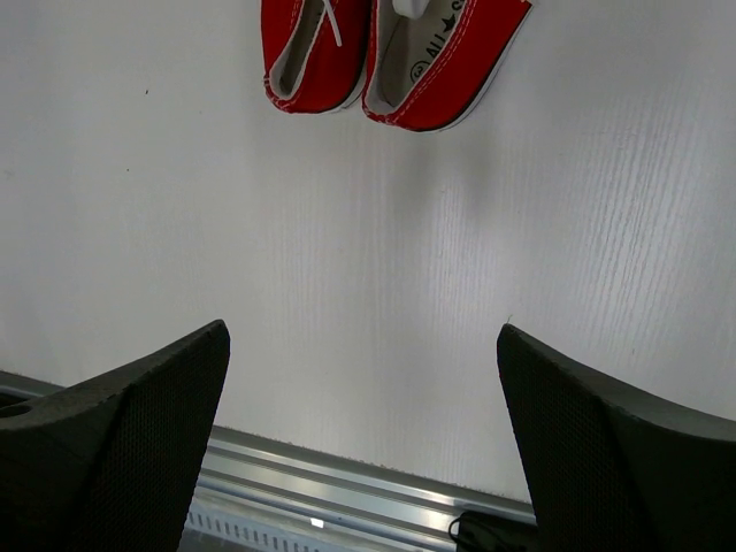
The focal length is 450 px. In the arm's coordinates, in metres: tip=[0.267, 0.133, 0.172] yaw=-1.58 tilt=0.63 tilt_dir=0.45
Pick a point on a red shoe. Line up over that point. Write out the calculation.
Red shoe: pixel (315, 39)
Going straight down, the gripper lands at: (440, 232)
Error right in the picture ≈ -0.051 m
Error up in the picture ≈ 0.104 m
Picture right, in the arm's axes = (cos(yaw), sin(yaw)) = (cos(-1.58), sin(-1.58)) = (-0.009, -1.000)
Picture up, in the arm's axes = (-sin(yaw), cos(yaw)) = (1.000, -0.009)
Move = error right × picture right + error up × picture up = -0.051 × (-0.009, -1.000) + 0.104 × (1.000, -0.009) = (0.104, 0.050) m
Target = tip + move = (0.267, 0.133) + (0.104, 0.050) = (0.371, 0.183) m
Length of the move = √(0.104² + 0.050²) = 0.115 m
Lined up before the move (within 0.02 m)? 0.115 ≥ 0.02, so no
